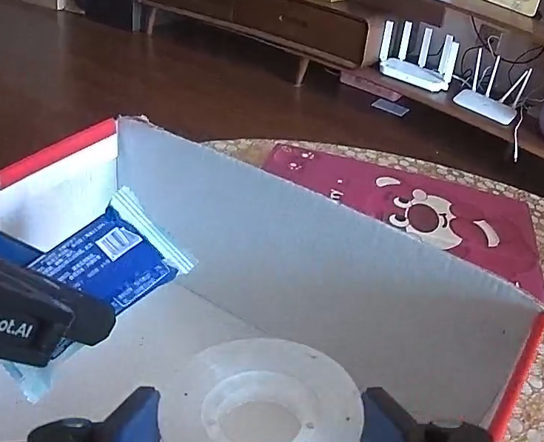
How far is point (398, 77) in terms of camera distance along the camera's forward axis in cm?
176.5

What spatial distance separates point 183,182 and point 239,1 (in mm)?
1845

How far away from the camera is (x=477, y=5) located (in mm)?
1560

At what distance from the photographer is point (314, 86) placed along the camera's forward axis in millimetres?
2059

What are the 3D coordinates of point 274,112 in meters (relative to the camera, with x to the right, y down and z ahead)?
(0.008, -0.365, 1.846)

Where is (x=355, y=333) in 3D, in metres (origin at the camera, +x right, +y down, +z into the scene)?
(0.047, 0.063, 0.304)

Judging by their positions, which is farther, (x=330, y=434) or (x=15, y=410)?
(x=15, y=410)

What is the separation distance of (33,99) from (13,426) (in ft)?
5.930

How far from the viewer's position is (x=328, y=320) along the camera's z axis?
0.312 m

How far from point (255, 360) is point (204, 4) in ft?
7.125

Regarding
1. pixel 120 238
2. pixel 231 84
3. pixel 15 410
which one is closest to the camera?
pixel 120 238

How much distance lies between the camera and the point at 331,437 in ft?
0.436

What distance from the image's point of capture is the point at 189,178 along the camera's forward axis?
12.97 inches

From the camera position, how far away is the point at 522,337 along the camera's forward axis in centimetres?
24.0

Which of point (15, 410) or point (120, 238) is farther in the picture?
point (15, 410)

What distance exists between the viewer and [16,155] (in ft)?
4.991

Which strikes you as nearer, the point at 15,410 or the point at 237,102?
the point at 15,410

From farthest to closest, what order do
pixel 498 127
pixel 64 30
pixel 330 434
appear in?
pixel 64 30 > pixel 498 127 > pixel 330 434

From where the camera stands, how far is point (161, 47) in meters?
2.321

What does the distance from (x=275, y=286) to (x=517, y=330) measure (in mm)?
143

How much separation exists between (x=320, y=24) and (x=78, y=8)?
1620mm

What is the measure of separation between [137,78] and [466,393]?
1.956 meters

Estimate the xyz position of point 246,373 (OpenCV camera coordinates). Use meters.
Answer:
(-0.007, 0.042, 0.150)
